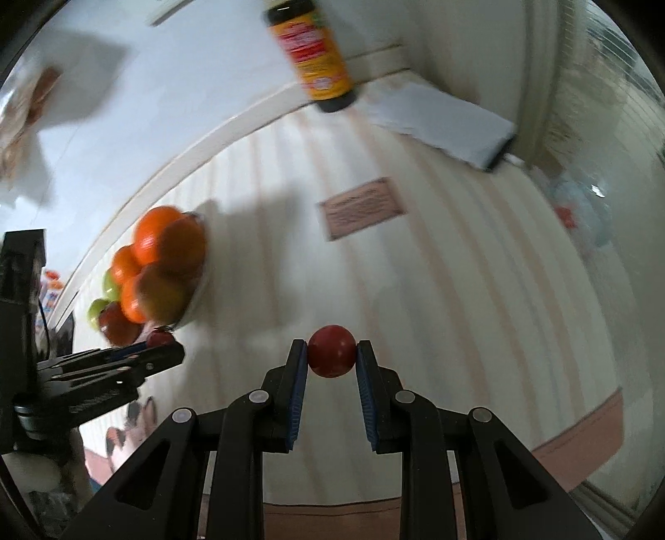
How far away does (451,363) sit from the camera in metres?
0.164

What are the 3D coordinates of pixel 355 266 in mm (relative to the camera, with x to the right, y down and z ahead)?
(21, -12, 214)

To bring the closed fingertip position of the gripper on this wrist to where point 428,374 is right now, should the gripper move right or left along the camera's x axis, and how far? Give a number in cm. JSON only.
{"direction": "right", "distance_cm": 7.0}

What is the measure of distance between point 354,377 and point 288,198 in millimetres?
192

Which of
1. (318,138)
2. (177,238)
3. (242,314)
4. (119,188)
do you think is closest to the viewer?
(177,238)

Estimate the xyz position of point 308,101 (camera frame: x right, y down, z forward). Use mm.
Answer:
(-33, -273, 320)

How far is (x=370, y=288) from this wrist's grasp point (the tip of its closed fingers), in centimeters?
8.7

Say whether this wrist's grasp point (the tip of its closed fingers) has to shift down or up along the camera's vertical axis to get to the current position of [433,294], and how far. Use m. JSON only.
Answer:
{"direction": "up", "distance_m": 0.027}

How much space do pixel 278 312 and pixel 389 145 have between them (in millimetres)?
207

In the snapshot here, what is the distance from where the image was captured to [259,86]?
28.4 cm

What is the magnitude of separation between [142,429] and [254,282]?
11.10 inches

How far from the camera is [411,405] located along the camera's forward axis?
6.8cm

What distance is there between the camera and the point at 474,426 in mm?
56

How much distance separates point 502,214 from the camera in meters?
0.182

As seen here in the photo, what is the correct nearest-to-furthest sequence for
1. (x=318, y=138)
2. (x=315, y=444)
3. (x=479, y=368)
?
(x=479, y=368) → (x=315, y=444) → (x=318, y=138)

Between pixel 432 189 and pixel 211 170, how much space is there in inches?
12.79

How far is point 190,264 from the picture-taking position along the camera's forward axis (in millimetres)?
220

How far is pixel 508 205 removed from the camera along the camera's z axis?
0.182 metres

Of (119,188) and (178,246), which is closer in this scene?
(178,246)

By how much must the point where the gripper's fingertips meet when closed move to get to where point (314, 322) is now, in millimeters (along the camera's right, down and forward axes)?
(-14, -2, 81)

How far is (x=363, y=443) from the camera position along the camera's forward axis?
16.5 centimetres

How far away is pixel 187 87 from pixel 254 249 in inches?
10.66

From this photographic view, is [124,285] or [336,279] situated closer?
[336,279]

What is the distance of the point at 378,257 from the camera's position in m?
0.209

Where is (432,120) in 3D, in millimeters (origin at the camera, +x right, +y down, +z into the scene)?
(109, -172, 219)

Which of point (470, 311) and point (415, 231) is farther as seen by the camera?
point (415, 231)

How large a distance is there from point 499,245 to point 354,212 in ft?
0.436
